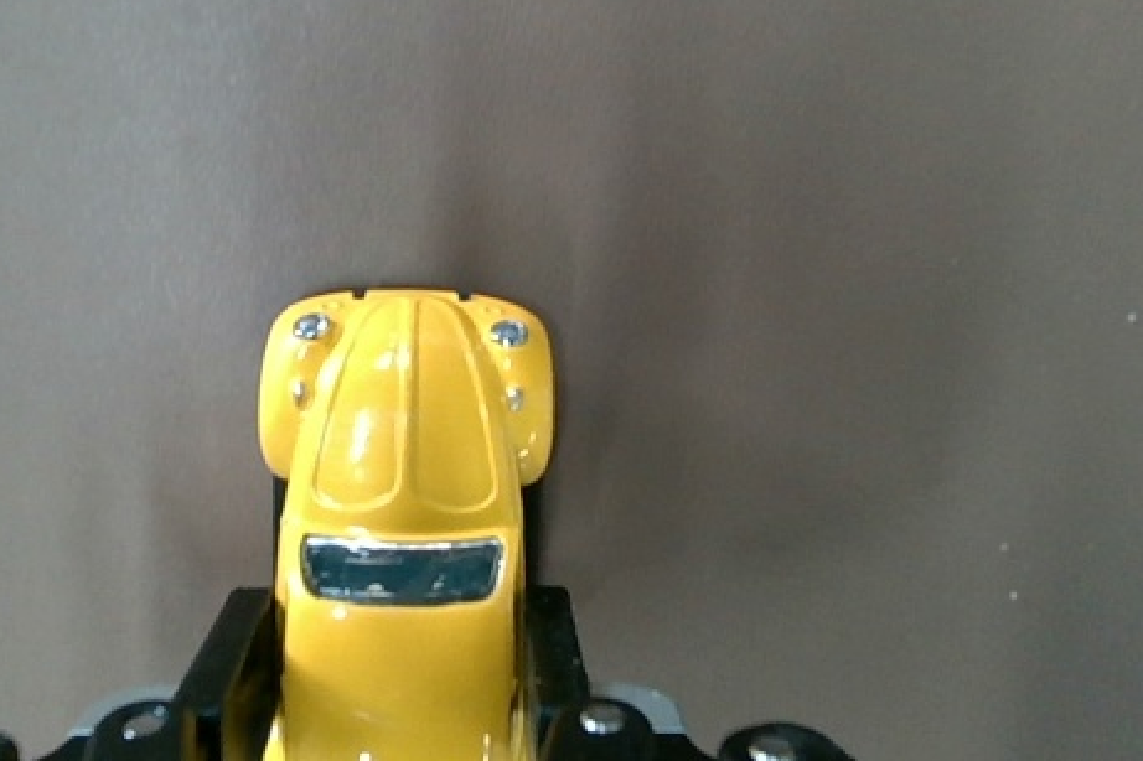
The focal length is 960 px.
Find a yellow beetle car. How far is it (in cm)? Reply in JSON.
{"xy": [407, 400], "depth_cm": 14.0}
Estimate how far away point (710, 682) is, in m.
0.177
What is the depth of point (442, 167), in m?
0.164
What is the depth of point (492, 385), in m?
0.146
